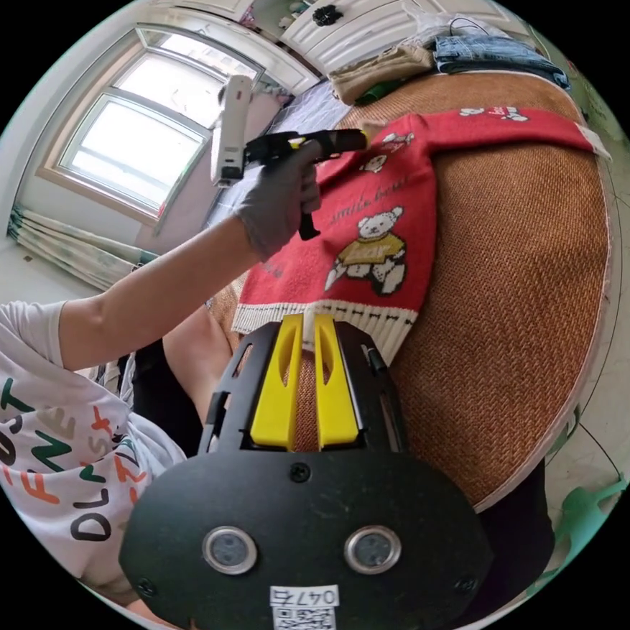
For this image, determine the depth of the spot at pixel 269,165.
Approximately 165 millimetres.
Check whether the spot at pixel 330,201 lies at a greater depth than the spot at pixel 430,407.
Yes.
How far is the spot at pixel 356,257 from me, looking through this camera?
Approximately 198 millimetres.
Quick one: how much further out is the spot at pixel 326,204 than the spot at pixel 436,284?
Approximately 145 millimetres.
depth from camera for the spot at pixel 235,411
Approximately 64 millimetres.
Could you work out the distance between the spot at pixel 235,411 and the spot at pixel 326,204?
Approximately 306 millimetres.
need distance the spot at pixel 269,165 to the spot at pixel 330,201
Approximately 138 millimetres.
